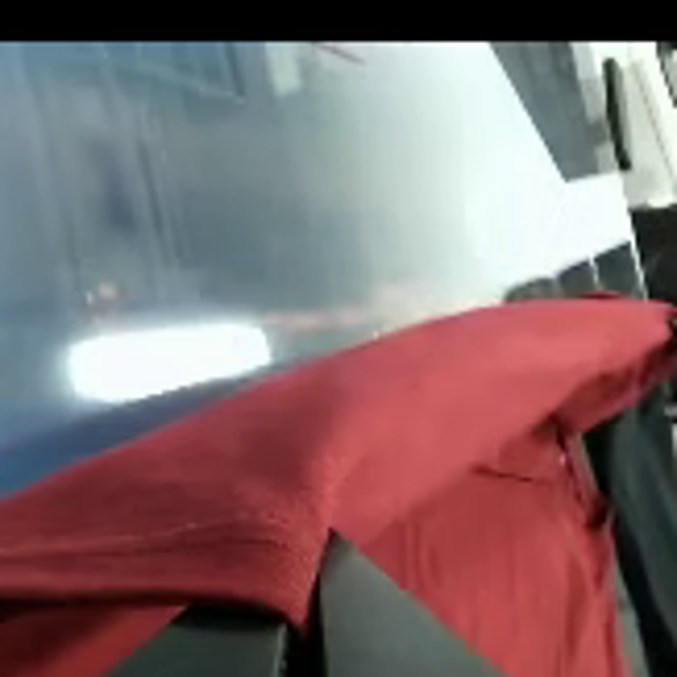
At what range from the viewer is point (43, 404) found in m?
0.27

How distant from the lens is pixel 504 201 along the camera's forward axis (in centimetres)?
70.1

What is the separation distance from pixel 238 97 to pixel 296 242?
0.06 m

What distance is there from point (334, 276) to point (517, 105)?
15.49 inches

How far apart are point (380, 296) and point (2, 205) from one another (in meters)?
0.24

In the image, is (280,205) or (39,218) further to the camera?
(280,205)

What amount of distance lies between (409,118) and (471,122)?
0.368 ft

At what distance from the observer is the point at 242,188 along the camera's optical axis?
39.2 centimetres

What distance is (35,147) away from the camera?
0.29 metres

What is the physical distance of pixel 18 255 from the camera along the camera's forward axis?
27.6 cm

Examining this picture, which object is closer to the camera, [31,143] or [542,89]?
[31,143]

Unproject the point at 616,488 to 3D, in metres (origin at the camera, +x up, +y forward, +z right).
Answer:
(-0.121, 0.807, 0.224)

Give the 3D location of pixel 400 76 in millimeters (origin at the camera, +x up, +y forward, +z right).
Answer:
(146, 571, 35)

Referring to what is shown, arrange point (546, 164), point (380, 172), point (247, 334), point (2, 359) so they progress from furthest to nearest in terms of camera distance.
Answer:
point (546, 164), point (380, 172), point (247, 334), point (2, 359)

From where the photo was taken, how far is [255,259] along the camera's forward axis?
0.39m

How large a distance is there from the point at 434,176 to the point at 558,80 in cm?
39.0

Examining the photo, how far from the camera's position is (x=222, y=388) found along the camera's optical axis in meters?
0.35

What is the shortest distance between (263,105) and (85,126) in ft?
0.40

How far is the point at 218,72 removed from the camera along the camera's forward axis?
1.296ft

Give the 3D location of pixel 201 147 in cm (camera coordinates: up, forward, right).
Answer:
(7.0, 37.1, -5.0)

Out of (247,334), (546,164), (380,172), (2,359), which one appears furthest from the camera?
(546,164)

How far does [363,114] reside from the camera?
0.51 m

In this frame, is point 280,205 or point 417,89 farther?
point 417,89
